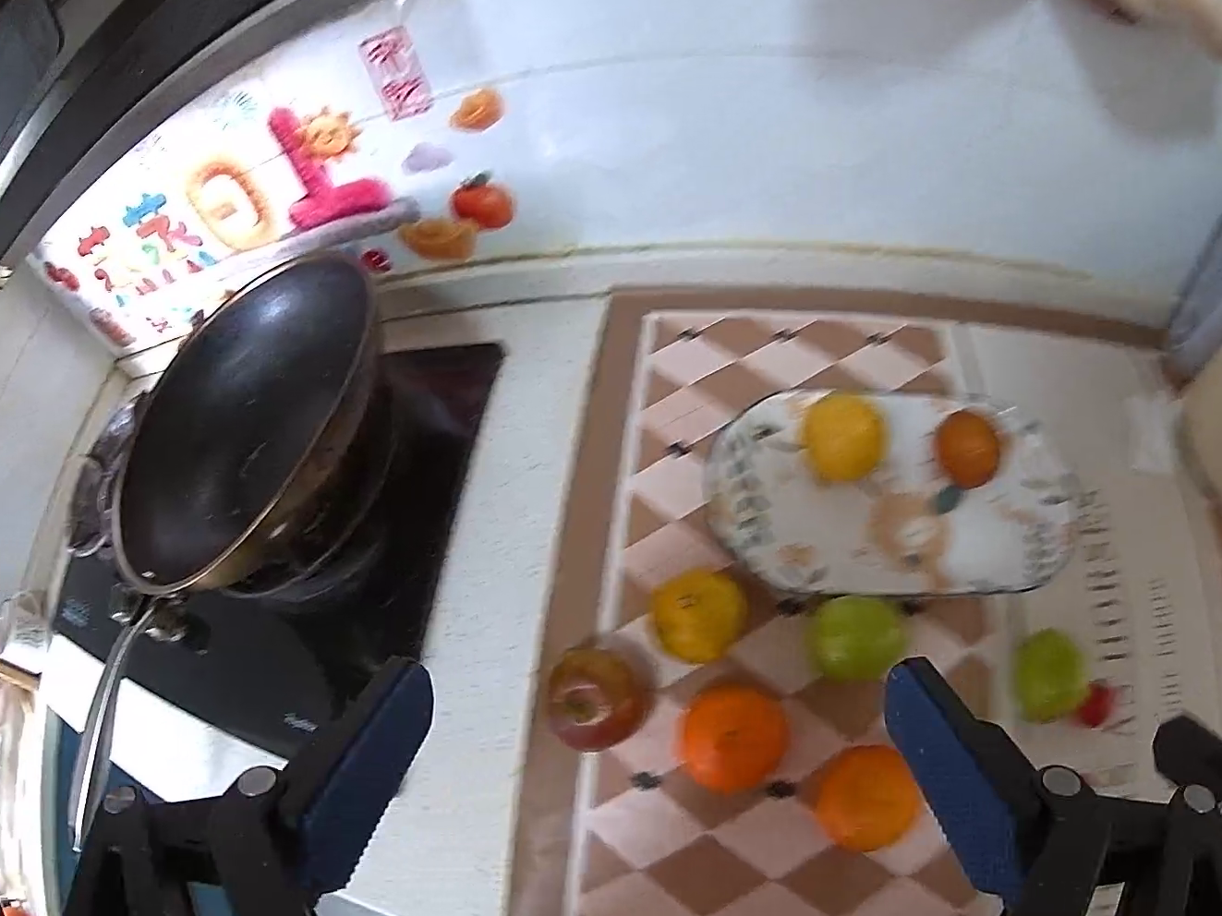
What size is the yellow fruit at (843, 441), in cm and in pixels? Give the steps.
Actual span ≈ 6.0 cm
Opposite edges: (843, 392), (843, 483)
Span in the image = 483 − 392 = 91 px
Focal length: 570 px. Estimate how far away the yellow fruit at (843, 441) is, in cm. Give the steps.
Distance from the camera = focal length × actual span / span in the image = 570 × 6.0 / 91 = 37.6 cm
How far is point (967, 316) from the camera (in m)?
0.459
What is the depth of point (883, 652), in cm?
29.7
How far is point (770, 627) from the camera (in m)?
0.358
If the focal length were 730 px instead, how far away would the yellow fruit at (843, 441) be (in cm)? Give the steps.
Distance from the camera = focal length × actual span / span in the image = 730 × 6.0 / 91 = 48.1 cm
